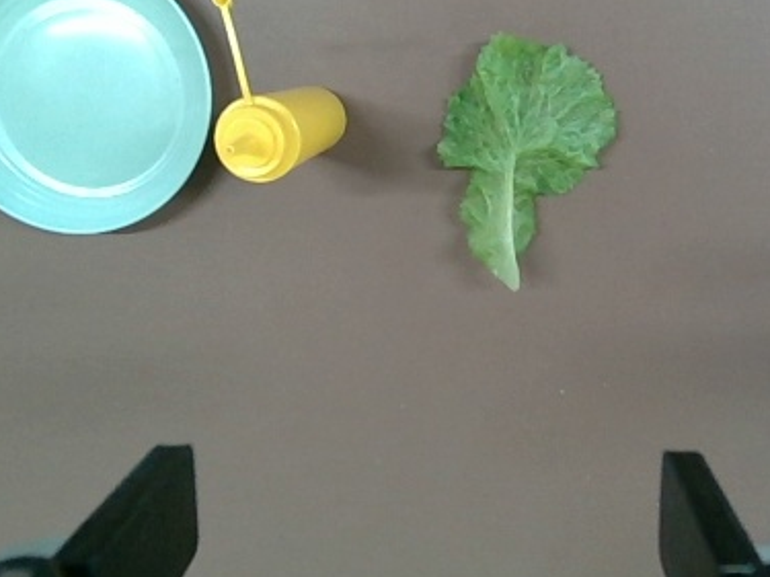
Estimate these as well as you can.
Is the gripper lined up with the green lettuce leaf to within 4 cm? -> No.
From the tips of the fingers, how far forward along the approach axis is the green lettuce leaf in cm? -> 39.7 cm.
